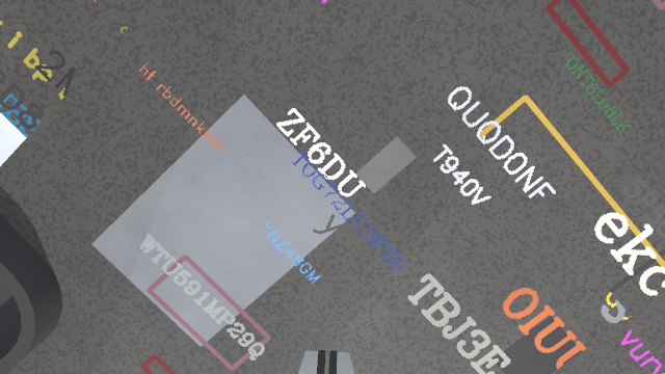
What's the camera depth reading for the spot at (349, 167)? Roughly is fine.
19 centimeters.

What's the camera depth reading for the spot at (45, 51)? Roughly is fine.
18 centimeters.

What's the camera depth reading for the spot at (526, 31)? Roughly is fine.
18 centimeters.

What's the camera depth reading for the spot at (242, 154)? Roughly is fine.
19 centimeters.

What's the camera depth reading for the spot at (601, 136)? Roughly is fine.
18 centimeters.

